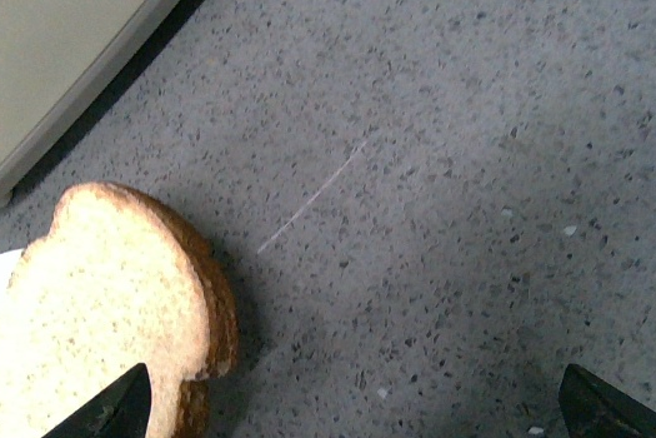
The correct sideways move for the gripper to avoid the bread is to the right.
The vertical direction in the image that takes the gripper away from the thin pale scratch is down.
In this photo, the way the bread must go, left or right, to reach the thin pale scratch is right.
